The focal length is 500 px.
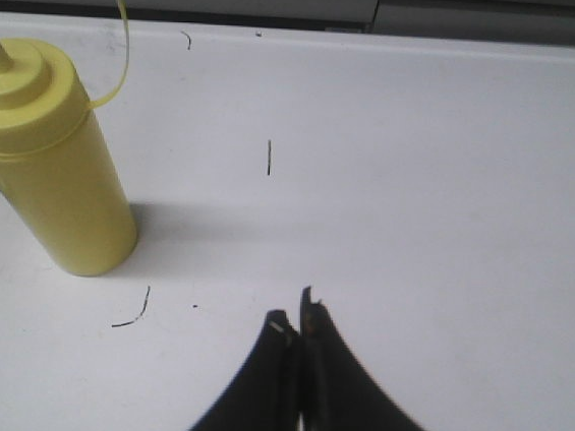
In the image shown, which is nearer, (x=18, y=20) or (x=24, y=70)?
(x=24, y=70)

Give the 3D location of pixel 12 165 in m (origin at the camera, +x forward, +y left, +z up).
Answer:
(0.241, 0.131, 0.024)

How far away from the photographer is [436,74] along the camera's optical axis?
1.618 ft

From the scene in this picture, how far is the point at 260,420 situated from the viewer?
70 millimetres

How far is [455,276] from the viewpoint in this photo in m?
0.381

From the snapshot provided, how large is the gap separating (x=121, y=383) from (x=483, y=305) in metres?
0.258

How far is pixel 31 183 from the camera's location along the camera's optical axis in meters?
0.254

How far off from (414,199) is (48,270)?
0.286 metres

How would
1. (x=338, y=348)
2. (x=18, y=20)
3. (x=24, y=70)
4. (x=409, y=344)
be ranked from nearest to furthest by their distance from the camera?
1. (x=338, y=348)
2. (x=24, y=70)
3. (x=409, y=344)
4. (x=18, y=20)

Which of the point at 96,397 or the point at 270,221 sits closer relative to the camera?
the point at 96,397

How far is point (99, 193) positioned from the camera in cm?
29.3

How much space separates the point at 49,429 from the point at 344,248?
0.229m

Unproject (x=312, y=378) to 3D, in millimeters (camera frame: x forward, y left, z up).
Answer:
(84, -4, -27)

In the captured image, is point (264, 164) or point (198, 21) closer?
point (264, 164)

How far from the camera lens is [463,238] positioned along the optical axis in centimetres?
39.9

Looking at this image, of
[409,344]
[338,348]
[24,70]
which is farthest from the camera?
[409,344]

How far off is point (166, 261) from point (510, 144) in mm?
317

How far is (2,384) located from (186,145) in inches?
8.58

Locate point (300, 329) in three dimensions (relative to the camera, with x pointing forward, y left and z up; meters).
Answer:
(0.099, -0.003, -0.023)

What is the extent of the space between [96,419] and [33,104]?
0.641 ft

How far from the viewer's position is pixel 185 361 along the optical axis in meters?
0.334

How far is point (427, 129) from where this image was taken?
45.6cm

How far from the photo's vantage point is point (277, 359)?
0.088m
